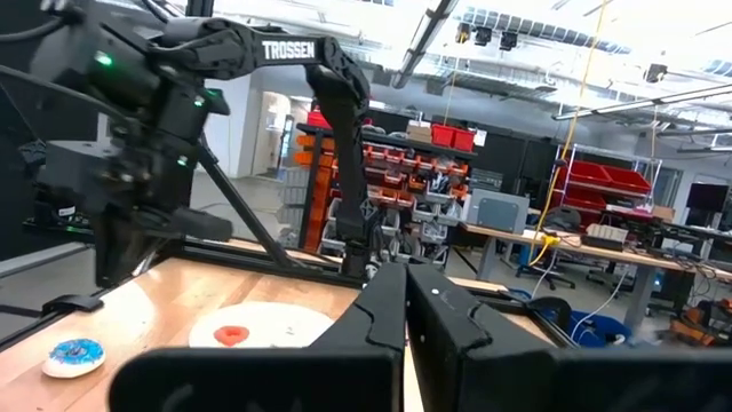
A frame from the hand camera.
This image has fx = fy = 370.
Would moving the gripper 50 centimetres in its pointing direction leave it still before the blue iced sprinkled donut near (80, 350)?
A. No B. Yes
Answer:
A
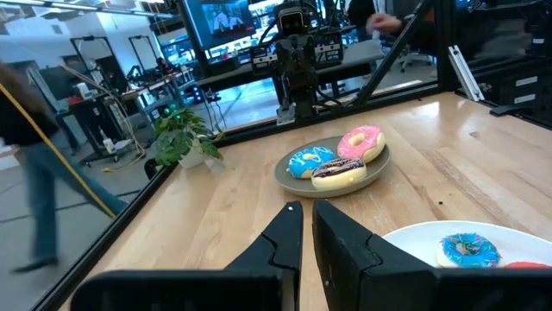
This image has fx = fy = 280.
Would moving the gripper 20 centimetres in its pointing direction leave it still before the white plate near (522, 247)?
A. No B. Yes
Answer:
A
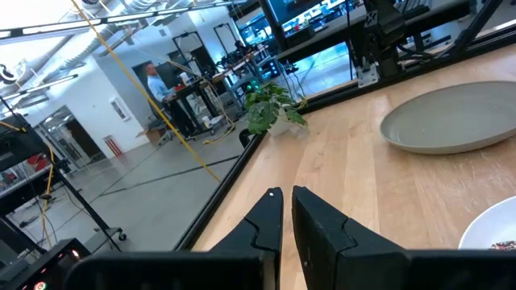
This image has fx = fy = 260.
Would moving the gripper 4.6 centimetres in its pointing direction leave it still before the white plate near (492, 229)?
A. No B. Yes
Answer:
B
